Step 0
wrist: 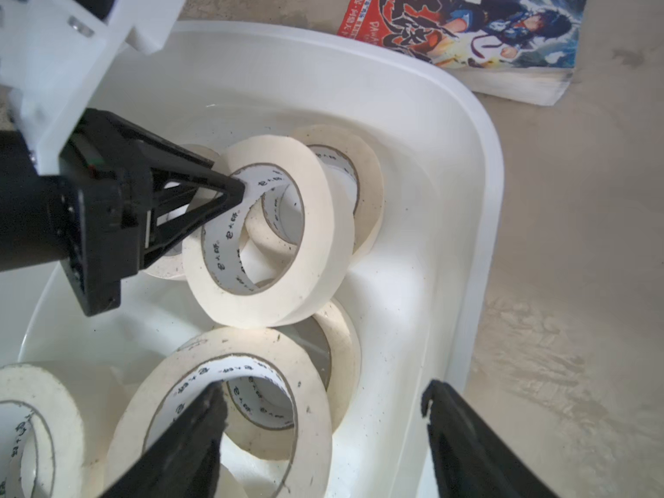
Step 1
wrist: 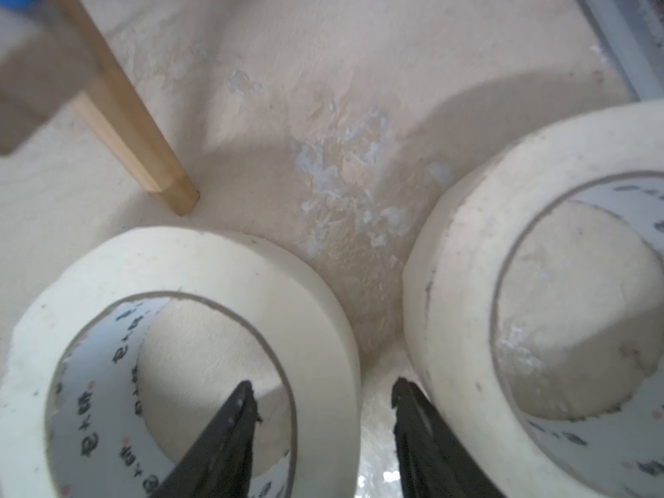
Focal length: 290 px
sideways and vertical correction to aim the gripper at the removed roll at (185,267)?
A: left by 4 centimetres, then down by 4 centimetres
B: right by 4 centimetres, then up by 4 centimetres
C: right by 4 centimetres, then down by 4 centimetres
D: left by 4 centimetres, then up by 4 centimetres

D

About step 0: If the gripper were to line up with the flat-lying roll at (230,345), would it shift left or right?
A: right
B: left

B

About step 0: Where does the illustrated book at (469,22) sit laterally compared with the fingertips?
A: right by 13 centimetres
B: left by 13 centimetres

A

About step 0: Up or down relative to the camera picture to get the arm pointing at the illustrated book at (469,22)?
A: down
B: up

B

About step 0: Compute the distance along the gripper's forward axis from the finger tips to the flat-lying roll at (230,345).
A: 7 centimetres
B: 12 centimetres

A

